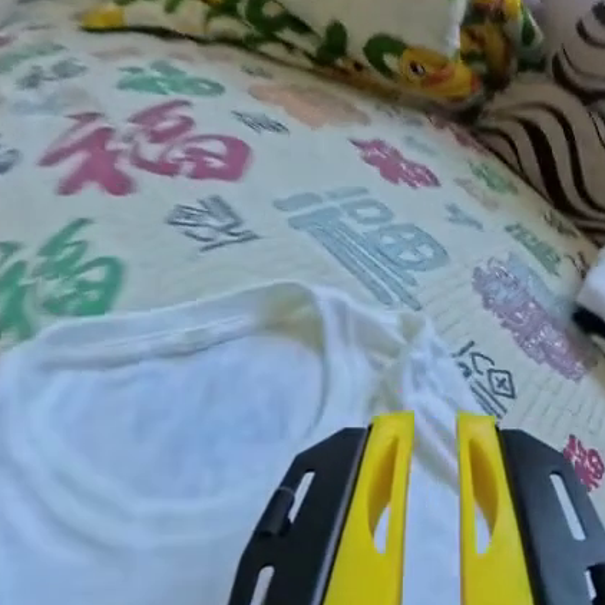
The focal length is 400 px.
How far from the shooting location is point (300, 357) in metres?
0.254

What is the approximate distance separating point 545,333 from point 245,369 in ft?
0.963

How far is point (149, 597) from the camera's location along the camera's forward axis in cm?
14.4

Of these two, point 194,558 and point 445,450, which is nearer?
point 194,558

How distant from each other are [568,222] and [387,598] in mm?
778

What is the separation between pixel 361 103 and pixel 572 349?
0.550 metres

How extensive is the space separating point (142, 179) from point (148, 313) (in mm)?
159

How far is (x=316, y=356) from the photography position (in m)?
0.258

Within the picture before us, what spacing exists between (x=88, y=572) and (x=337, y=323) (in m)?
0.206

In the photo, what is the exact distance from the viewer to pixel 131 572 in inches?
5.91

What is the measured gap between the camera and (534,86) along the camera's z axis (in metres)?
0.697

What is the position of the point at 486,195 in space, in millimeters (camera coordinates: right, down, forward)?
(264, -173, 565)

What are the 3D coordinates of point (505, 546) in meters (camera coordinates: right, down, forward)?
(0.037, 0.047, 0.060)

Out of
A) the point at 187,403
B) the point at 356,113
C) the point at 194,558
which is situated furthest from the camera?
the point at 356,113

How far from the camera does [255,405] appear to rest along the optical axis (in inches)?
8.79

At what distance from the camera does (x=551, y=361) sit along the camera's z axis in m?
0.320

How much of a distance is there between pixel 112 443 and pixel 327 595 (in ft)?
0.542

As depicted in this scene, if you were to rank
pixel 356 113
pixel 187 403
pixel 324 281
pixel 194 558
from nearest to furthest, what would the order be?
1. pixel 194 558
2. pixel 187 403
3. pixel 324 281
4. pixel 356 113

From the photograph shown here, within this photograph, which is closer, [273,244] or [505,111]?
[273,244]

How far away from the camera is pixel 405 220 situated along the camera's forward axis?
1.376 feet

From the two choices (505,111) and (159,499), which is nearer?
(159,499)

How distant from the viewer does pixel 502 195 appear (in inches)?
23.44

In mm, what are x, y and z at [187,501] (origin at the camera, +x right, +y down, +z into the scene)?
(-60, 89, 178)
